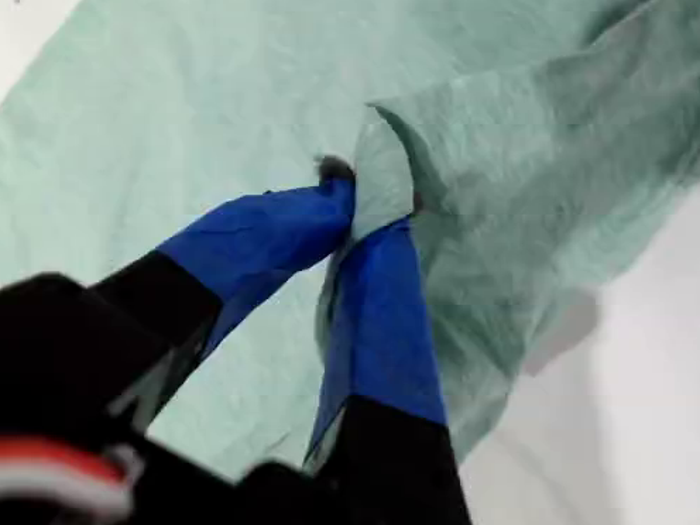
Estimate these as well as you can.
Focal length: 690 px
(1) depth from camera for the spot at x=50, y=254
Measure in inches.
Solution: 16.7 inches.
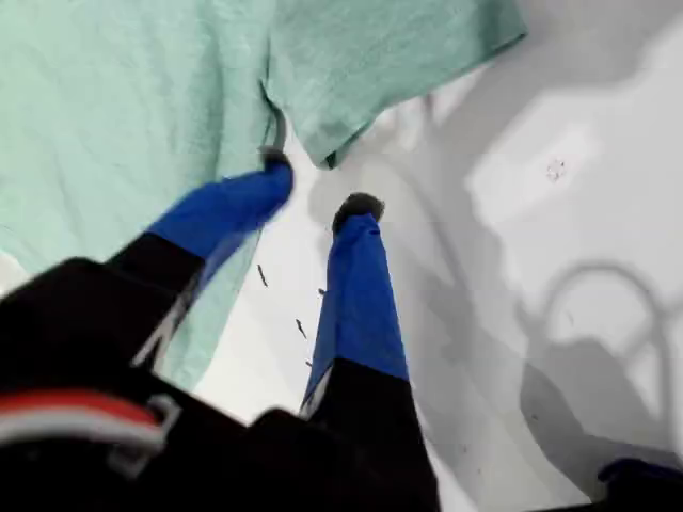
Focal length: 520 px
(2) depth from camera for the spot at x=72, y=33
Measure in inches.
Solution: 13.1 inches.
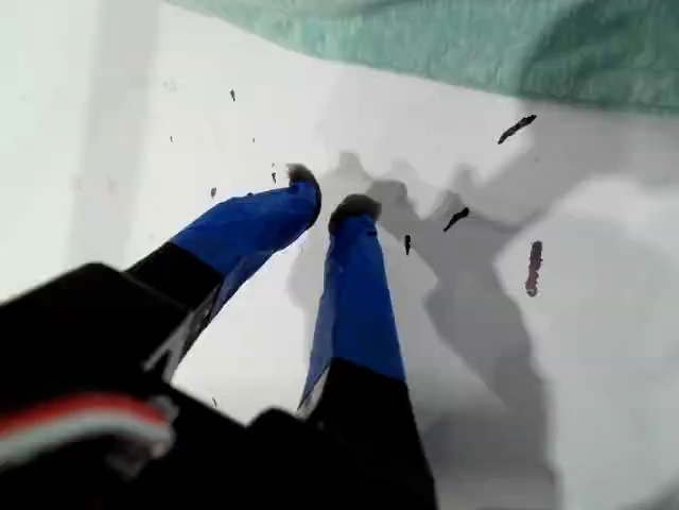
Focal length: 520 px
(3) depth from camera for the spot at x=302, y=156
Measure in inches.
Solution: 7.7 inches.
